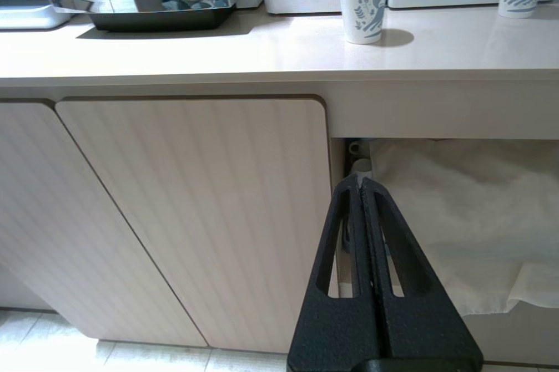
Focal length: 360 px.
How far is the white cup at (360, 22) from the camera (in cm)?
49.8
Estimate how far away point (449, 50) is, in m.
0.49
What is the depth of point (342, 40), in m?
0.54
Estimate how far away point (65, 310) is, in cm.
102.0
